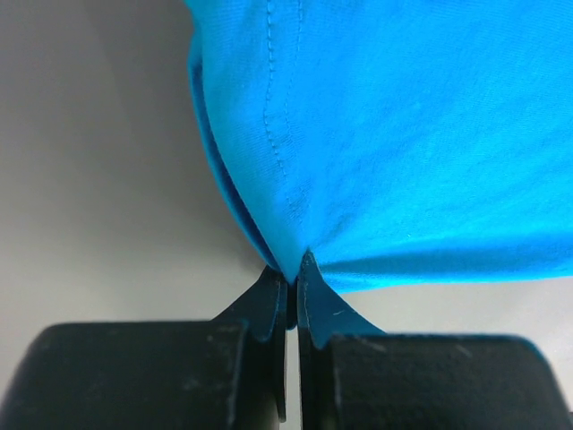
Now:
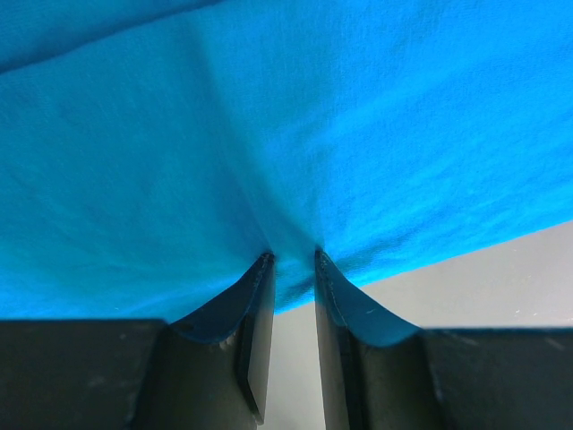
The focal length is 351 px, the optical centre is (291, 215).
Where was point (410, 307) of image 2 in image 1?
[546, 311]
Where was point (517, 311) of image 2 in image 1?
out of view
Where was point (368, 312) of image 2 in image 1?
on the gripper
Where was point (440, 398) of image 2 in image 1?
on the gripper
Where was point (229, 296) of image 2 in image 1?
on the gripper
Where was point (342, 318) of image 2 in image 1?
on the gripper
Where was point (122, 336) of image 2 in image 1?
on the gripper
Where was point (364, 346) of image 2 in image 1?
on the gripper
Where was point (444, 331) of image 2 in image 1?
on the gripper
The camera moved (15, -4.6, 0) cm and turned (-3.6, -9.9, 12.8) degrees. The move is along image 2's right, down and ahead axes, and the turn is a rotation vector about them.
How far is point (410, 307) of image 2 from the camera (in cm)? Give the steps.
In image 1: (546, 311)
Lens distortion: small
Corrected for the turn = (546, 311) rotated by (3.6, 9.9, -12.8) degrees = (665, 227)
Disparity in x = 665 - 410 = 255 px
Pixels from centre = 665 - 291 = 374 px
Depth = (focal length * move right - pixels from centre * move ahead) / disparity = (351 * 15 - 374 * 0) / 255 = (5265 - 0) / 255 = 5265 / 255 = 20.6 cm
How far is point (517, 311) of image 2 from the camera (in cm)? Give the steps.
In image 1: out of view, so can't triangulate
Estimated depth: about 23.9 cm
